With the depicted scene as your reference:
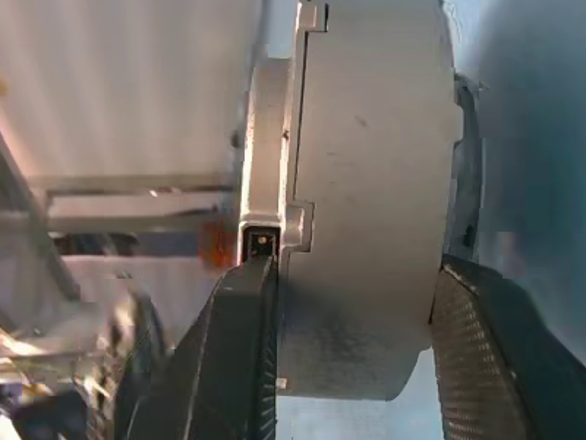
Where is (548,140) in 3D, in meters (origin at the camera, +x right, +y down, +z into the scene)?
(0.058, -0.018, 0.132)

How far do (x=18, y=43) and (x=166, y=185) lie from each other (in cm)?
39.0

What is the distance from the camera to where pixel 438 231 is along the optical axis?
0.090 m

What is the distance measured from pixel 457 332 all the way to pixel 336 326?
2.1 cm

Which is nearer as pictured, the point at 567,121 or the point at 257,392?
the point at 257,392

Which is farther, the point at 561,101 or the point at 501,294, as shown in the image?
the point at 561,101

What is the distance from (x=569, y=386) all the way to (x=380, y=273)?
3.3 cm

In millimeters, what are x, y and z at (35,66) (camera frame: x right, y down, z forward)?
(-387, -231, 860)

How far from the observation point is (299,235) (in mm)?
91

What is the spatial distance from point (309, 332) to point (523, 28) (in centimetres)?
9.7

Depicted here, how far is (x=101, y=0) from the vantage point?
789mm

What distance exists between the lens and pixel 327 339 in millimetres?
97

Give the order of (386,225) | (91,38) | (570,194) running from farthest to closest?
(91,38), (570,194), (386,225)

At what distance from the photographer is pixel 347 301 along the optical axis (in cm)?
9.4

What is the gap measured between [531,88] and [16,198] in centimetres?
95.6

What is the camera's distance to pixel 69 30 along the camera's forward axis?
81.9 centimetres

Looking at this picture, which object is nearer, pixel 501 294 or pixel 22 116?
pixel 501 294

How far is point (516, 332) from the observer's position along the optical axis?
0.239ft

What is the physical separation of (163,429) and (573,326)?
0.307 ft

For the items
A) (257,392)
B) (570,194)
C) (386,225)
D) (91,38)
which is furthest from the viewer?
(91,38)

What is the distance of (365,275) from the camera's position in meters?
0.092

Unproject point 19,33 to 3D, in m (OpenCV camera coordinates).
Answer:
(-0.388, -0.266, 0.809)

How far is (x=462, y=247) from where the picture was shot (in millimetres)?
107
